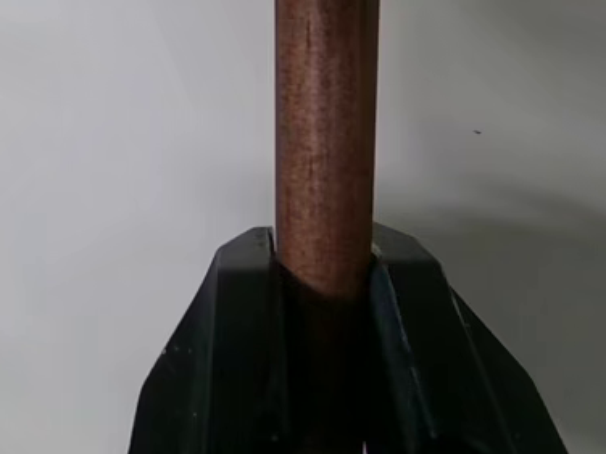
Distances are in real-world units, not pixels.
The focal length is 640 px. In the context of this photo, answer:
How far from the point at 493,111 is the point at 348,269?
5.6 cm

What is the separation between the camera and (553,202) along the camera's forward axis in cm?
12.0

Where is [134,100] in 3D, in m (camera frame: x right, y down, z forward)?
(-0.038, -0.028, 0.139)

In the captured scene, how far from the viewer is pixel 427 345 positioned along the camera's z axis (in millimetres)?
68

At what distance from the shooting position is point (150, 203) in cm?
14.2

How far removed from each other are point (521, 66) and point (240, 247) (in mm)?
64

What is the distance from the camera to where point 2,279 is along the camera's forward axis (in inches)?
6.08

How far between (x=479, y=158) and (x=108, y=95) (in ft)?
0.267

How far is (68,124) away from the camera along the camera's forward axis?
14.5 centimetres

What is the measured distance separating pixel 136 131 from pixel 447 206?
0.227 ft

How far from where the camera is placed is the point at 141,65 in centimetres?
13.8

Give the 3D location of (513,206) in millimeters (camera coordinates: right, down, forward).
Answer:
(38, -4, 121)

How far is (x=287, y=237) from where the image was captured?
0.077 meters

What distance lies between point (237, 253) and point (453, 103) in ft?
0.183

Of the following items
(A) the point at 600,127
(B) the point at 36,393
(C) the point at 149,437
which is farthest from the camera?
(B) the point at 36,393

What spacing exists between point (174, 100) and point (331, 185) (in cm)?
7.3

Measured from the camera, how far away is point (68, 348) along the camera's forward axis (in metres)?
0.153

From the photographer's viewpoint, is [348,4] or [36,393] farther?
[36,393]

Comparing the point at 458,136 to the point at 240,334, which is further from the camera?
the point at 458,136

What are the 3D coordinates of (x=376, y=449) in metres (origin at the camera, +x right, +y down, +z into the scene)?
(0.008, 0.025, 0.075)

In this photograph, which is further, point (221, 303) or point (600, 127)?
point (600, 127)

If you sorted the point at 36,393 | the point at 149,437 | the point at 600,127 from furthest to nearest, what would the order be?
the point at 36,393 → the point at 600,127 → the point at 149,437

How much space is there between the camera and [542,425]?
2.60 inches
